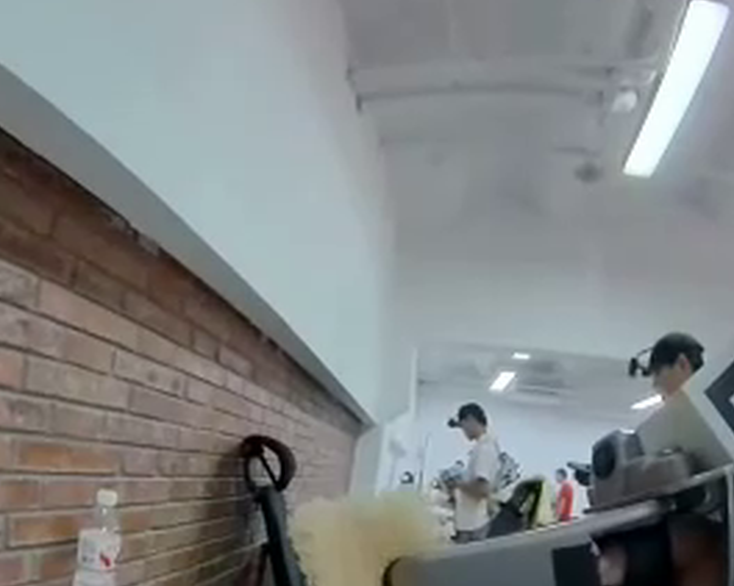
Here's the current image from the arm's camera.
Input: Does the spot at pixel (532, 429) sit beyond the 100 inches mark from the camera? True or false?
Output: True
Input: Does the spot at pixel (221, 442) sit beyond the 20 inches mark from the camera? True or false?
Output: True
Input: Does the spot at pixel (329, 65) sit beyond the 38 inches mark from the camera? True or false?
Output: True
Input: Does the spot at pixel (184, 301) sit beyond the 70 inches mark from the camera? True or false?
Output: False
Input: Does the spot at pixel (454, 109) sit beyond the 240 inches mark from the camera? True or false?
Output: False
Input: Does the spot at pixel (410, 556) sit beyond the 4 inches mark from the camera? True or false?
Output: True
